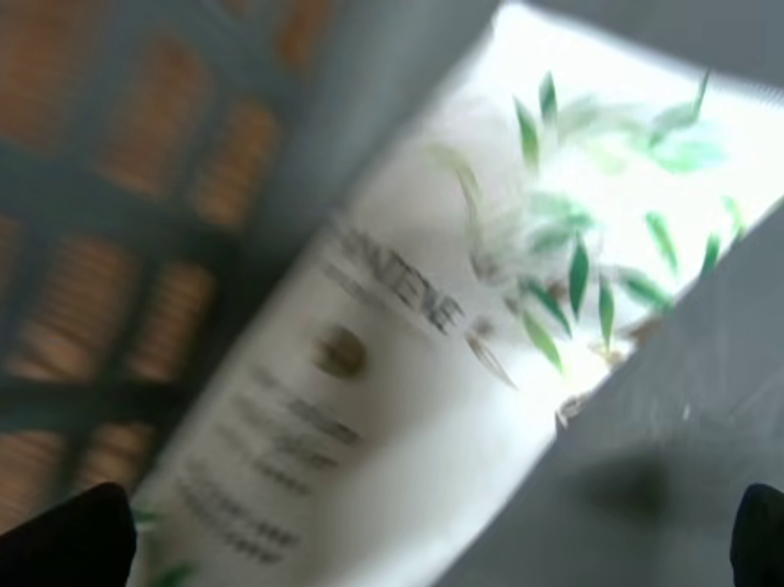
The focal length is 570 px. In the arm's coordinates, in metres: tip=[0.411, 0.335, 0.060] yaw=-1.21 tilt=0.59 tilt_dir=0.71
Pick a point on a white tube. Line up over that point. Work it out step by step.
White tube: at (386, 350)
Where the gripper would land: (434, 500)
Error right in the picture ≈ -0.010 m
Error up in the picture ≈ 0.028 m
Picture right, in the arm's axes = (cos(yaw), sin(yaw)) = (cos(-1.21), sin(-1.21)) = (0.353, -0.936)
Picture up, in the arm's axes = (-sin(yaw), cos(yaw)) = (0.936, 0.353)
Move = error right * picture right + error up * picture up = -0.010 * (0.353, -0.936) + 0.028 * (0.936, 0.353) = (0.023, 0.019) m
Target = tip + move = (0.411, 0.335) + (0.023, 0.019) = (0.434, 0.354) m
Length of the move = sqrt(0.023^2 + 0.019^2) = 0.030 m
Lined up before the move (within 0.02 m)? 0.030 >= 0.02, so no
